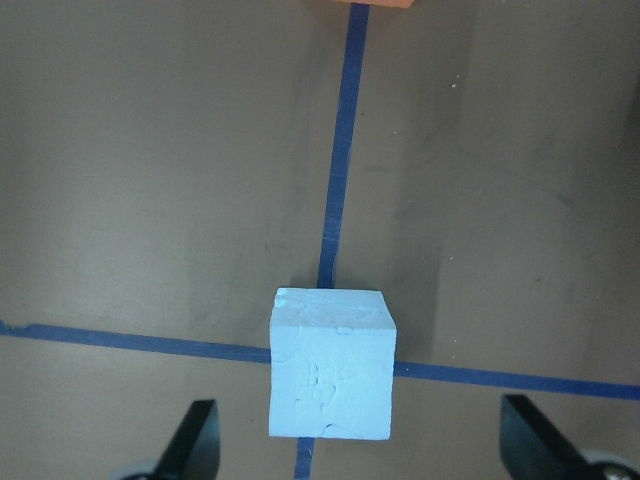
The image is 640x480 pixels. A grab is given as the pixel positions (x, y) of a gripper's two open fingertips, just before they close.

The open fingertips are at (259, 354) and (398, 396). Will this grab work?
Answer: Yes

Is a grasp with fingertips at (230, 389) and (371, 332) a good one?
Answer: No

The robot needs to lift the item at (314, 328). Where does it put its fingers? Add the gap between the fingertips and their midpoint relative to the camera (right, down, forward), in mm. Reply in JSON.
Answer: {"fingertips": [[257, 354], [404, 356]], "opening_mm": 80, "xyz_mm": [5, 63, 252]}

